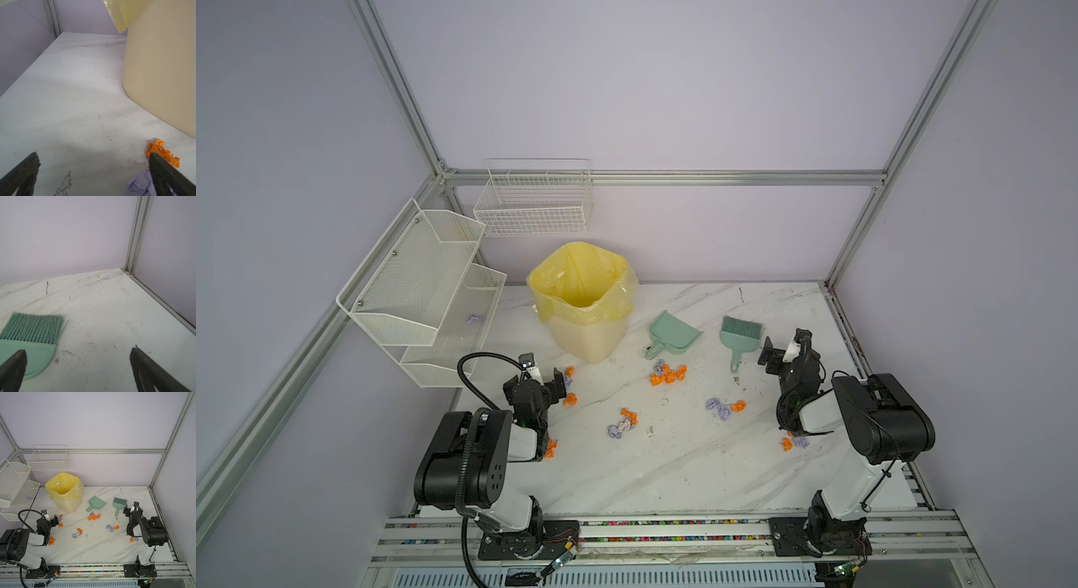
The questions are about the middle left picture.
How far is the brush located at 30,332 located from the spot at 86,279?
23.1 centimeters.

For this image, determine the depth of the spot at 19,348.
18.1 centimeters.

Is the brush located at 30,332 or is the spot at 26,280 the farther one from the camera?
The spot at 26,280.

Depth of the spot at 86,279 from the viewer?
37.9 centimeters.

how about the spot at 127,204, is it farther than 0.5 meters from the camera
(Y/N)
N.

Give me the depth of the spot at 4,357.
16.6 centimeters.

